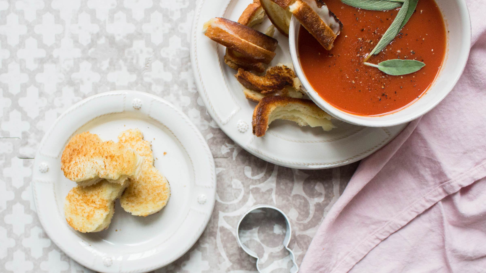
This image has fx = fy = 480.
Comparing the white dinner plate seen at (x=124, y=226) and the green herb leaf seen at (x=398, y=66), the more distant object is the white dinner plate.
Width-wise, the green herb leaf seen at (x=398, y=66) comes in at 13 mm.
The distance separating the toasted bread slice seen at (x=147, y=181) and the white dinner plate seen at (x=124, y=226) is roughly 57 mm.
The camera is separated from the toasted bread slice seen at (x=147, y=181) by 462 mm.
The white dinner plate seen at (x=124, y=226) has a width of 178 mm.
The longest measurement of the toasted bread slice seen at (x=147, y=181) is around 84 mm.
